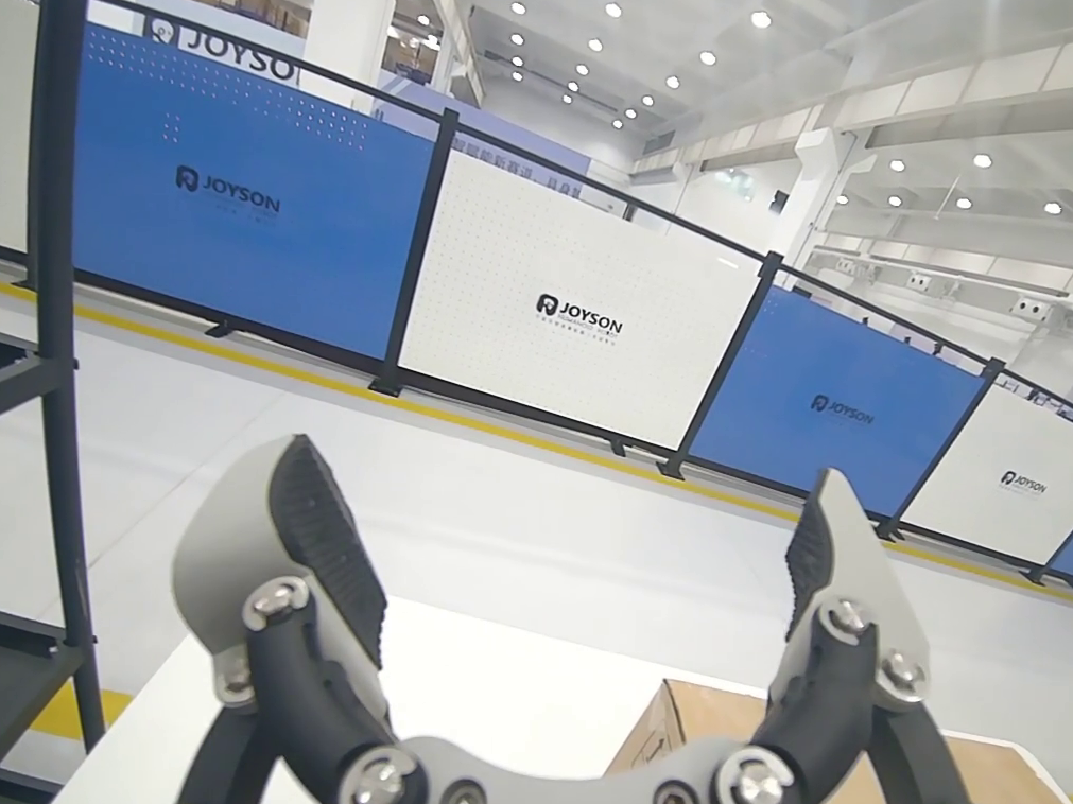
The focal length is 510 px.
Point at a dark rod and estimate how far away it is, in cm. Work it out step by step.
Position in the image: (386, 380)
Edge pixels: (384, 392), (457, 112)
Apparent size = √((457 - 384)² + (392 - 112)²) = 289 px
Real size ≈ 120.1 cm
Distance = focal length · real size / apparent size = 510 · 120.1 / 289 = 211.9 cm
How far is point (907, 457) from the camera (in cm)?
288.4
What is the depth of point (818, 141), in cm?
671.3
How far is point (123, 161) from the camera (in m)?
1.794
